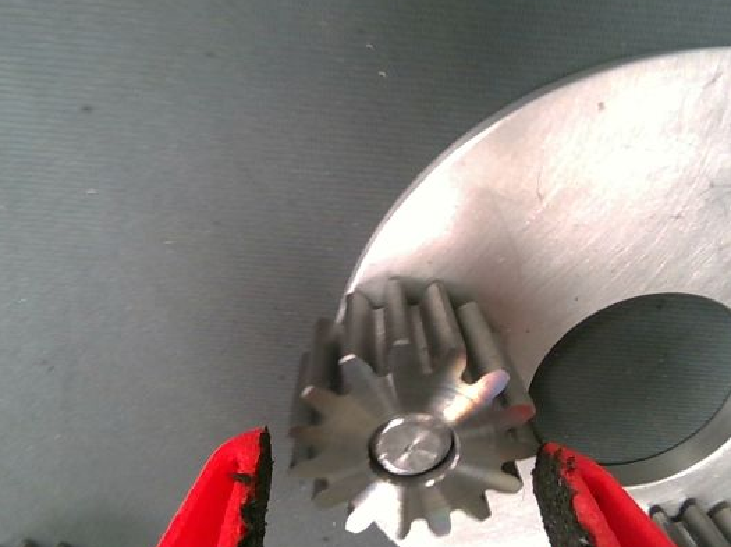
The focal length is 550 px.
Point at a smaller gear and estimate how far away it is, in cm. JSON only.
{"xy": [411, 405], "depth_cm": 8.7}
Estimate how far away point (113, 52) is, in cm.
9.2
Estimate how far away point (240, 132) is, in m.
0.098
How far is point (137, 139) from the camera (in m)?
0.099
